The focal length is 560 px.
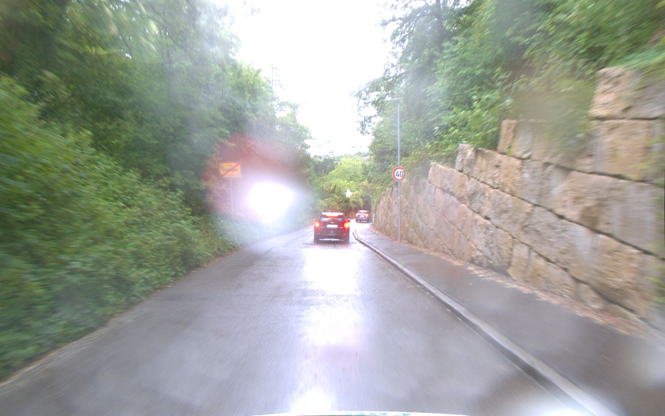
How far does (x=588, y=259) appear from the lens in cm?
780

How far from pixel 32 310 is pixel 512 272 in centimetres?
826

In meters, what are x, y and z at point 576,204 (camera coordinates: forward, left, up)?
(8.22, -3.50, 0.01)

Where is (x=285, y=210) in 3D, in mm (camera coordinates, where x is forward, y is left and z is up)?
(44097, 4120, -416)

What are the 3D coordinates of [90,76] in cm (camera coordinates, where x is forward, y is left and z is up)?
(1838, 812, 402)

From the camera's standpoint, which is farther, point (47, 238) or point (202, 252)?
point (202, 252)

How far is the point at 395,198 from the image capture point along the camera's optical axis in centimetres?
2954

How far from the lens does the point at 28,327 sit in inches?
226

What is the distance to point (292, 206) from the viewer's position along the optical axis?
4379 cm

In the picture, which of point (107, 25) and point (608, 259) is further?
point (608, 259)

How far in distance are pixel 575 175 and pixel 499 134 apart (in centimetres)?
427

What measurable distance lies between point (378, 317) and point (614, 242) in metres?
3.21

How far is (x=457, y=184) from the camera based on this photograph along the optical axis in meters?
15.7

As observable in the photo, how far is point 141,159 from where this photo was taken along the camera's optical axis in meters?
15.7

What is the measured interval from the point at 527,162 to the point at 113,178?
348 inches

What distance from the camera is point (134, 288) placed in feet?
29.0

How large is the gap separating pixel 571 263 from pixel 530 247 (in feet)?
5.51

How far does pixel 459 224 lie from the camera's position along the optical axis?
1526 cm

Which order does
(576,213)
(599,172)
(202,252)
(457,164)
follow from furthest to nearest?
(457,164) → (202,252) → (576,213) → (599,172)

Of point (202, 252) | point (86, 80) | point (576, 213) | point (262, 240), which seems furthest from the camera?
point (262, 240)

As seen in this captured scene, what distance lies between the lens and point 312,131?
153ft

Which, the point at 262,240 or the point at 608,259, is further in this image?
the point at 262,240

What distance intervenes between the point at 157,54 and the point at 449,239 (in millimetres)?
11981
